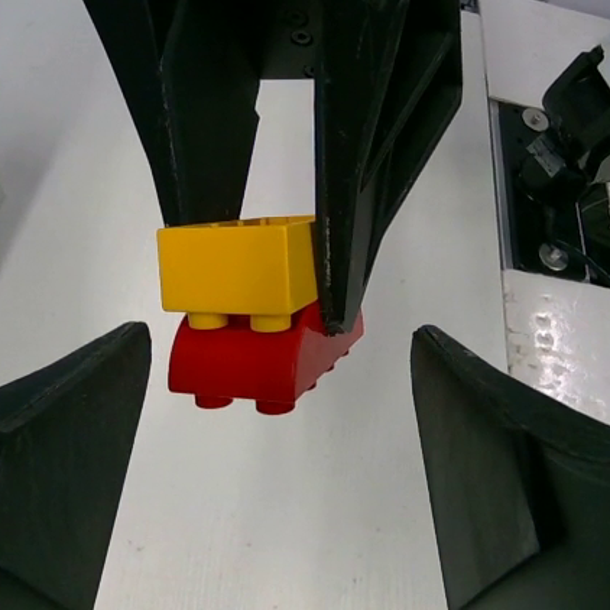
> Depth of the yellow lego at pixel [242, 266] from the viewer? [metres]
Around 0.121 m
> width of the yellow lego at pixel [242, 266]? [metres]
Around 0.020 m
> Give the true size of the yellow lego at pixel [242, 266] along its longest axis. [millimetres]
Around 34 mm
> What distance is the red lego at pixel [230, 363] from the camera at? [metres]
Around 0.125 m
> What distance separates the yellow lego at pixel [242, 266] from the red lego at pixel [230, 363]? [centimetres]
Around 2.2 cm
